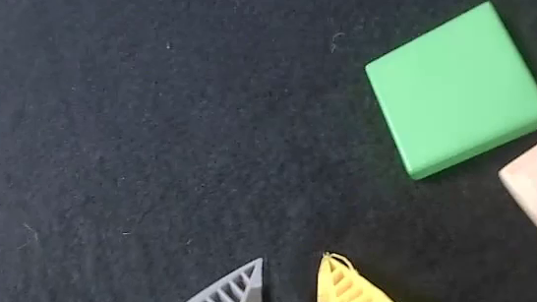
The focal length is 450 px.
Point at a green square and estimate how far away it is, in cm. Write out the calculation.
Position in the image: (457, 88)
Opposite edges: (425, 34), (484, 151)
Size in the image = √((484 - 425)² + (151 - 34)²) = 131 px
Real size ≈ 3.6 cm
Distance = focal length · real size / size in the image = 450 · 3.6 / 131 = 12.4 cm
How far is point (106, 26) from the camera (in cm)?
20.2
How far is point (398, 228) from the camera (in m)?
0.123
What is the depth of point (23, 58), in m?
0.228
